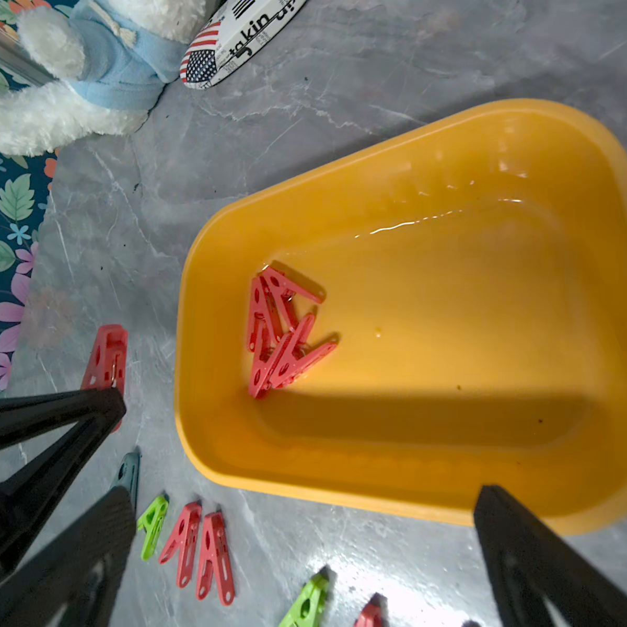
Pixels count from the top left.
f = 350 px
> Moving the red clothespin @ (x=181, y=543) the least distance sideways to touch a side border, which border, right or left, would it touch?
left
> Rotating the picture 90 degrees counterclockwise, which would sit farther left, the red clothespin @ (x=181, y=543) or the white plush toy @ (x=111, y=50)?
the white plush toy
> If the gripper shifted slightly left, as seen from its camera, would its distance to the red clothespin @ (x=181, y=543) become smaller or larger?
smaller
